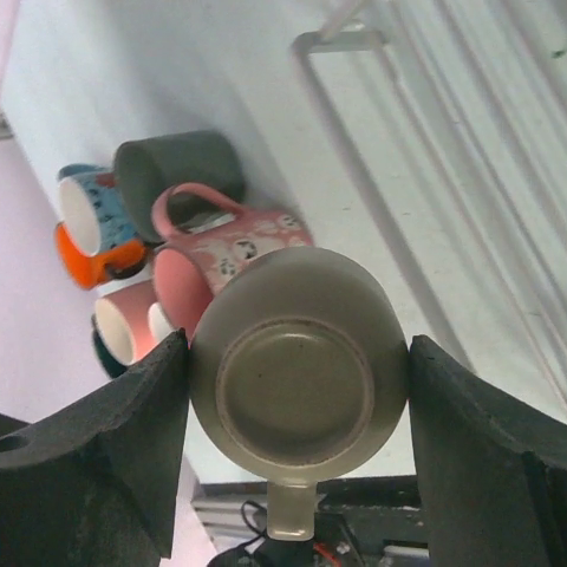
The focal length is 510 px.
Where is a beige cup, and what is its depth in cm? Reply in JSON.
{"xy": [298, 343], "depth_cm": 12.2}
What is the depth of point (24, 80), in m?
0.727
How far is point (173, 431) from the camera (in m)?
0.118
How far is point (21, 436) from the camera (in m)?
0.077
